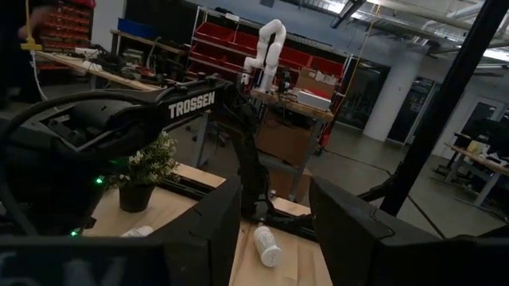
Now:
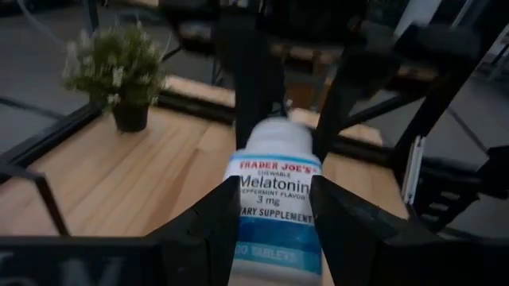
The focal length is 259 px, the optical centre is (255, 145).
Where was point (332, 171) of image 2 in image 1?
[310, 256]
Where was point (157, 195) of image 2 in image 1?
hidden
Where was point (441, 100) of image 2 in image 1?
[395, 200]
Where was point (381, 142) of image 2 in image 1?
hidden
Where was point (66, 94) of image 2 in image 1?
hidden
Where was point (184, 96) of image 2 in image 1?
[181, 180]
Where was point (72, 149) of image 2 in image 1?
hidden
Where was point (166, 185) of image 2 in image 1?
hidden
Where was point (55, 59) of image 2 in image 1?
hidden
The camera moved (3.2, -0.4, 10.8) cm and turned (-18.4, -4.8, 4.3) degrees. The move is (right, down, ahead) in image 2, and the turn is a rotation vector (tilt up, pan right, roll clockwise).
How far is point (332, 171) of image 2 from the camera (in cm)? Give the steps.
Same point in image 1: (310, 256)
Lens distortion: small
Corrected for the turn = (310, 256) rotated by (18.4, 4.8, -4.3) degrees = (333, 163)
Disparity in y = 163 - 171 = -8 px, too small to triangulate
Depth by eye ~ 60.7 cm
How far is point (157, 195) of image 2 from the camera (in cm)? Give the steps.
Same point in image 1: hidden, so can't triangulate
Depth by eye ~ 46.2 cm
